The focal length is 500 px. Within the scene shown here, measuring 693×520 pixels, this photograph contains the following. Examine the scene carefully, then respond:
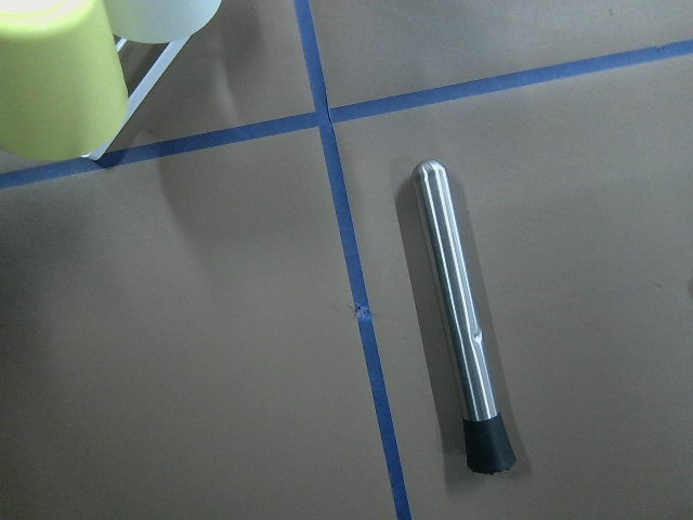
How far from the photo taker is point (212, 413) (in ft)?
1.13

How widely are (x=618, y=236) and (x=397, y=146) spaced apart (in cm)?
16.5

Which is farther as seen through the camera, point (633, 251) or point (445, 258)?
point (633, 251)

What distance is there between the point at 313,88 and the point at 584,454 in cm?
31.5

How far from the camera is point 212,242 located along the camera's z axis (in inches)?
13.32

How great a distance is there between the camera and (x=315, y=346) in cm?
34.4

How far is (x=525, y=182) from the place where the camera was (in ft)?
1.12

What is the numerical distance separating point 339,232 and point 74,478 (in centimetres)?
24.8

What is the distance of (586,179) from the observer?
344mm

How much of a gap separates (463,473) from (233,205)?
24.5cm

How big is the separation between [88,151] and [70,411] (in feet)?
0.63

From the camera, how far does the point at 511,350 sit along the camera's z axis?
13.74 inches

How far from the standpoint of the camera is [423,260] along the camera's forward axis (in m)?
0.34

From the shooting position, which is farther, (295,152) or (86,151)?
(295,152)

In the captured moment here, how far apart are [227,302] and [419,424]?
0.513ft

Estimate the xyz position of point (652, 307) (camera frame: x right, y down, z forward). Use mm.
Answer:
(213, 31, 350)

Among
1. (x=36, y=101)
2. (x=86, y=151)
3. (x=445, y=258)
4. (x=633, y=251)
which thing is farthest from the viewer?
(x=633, y=251)

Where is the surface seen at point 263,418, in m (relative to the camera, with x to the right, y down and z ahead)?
(-0.057, 0.107, 0.346)

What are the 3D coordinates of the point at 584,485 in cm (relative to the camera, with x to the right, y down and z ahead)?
(16.8, 15.8, 35.6)

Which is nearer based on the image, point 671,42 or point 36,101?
point 36,101

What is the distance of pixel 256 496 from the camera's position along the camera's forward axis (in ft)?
1.14

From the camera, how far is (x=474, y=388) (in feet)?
1.08

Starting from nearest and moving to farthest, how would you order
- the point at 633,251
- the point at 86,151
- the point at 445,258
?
the point at 86,151
the point at 445,258
the point at 633,251
